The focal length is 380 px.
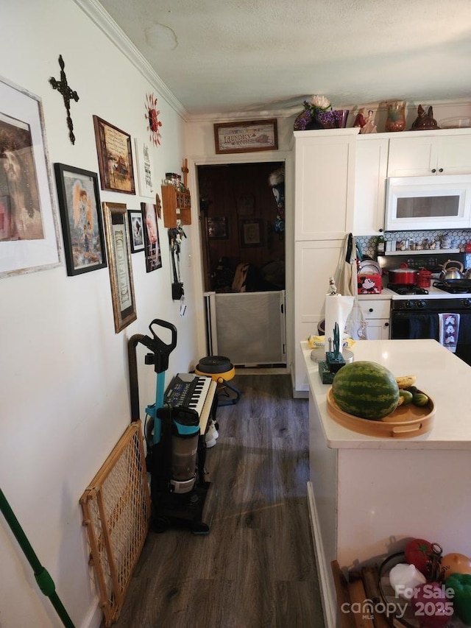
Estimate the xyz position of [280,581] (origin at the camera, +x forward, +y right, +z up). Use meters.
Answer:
(1.76, 0.21, -1.24)

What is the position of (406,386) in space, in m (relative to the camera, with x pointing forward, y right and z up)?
(1.36, 0.61, -0.26)

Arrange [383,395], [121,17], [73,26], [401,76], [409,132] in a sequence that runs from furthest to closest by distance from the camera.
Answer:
[409,132] > [401,76] > [121,17] > [73,26] > [383,395]

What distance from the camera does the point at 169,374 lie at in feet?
8.98

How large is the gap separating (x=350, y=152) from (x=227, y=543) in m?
2.89

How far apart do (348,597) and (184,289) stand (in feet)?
8.46

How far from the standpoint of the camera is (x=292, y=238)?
3.66 meters

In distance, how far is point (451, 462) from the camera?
46.9 inches

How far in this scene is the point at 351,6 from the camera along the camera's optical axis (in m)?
1.72

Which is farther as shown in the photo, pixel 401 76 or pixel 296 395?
pixel 296 395

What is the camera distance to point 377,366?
1.18 metres

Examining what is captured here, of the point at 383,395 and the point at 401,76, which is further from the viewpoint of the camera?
the point at 401,76

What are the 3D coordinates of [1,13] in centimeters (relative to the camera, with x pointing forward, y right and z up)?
(107, -66, 84)

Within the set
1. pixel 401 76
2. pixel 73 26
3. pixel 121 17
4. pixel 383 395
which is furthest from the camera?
pixel 401 76

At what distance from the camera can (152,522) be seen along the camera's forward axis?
2.07m

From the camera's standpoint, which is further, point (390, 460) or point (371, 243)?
point (371, 243)

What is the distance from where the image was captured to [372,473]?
1218 millimetres

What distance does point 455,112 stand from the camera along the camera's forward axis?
334 cm

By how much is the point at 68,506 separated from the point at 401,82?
3331mm

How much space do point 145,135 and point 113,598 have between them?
7.95 ft

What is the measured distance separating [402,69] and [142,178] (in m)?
1.88

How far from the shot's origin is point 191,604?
1.67 m

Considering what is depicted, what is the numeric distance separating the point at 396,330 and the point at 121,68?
278 cm
